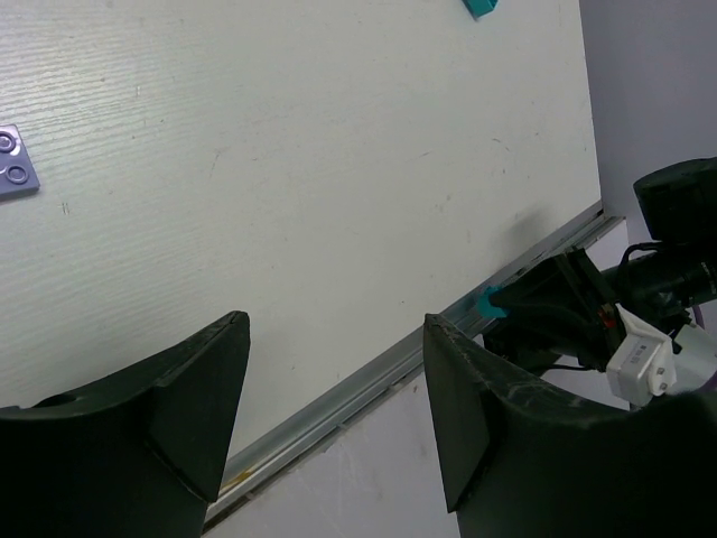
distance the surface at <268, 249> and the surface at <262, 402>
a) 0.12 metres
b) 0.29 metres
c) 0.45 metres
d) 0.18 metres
a) 0.12 metres
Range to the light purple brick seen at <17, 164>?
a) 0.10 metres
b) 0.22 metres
b) 0.22 metres
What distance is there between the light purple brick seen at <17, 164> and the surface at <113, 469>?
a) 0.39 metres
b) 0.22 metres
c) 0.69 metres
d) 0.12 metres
b) 0.22 metres
